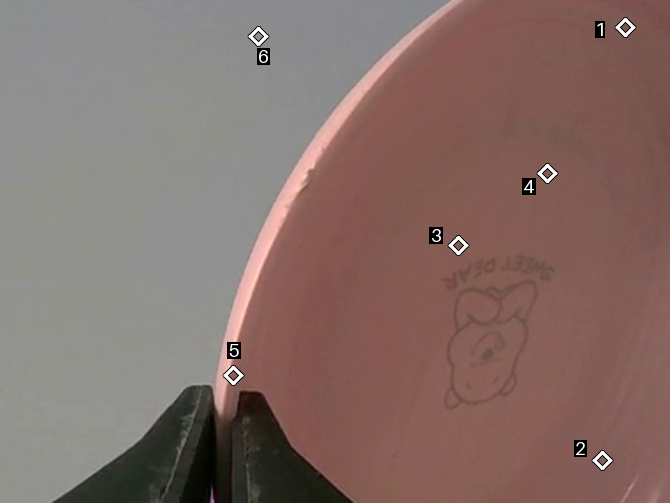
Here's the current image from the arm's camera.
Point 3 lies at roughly 191 millimeters from the camera.
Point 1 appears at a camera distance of 181 millimeters.
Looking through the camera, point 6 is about 475 millimeters away.
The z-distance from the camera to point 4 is 196 millimeters.
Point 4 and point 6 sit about 324 millimeters from each other.
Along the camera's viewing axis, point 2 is 246 millimeters out.
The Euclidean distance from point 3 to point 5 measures 83 millimeters.
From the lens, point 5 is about 132 millimeters away.
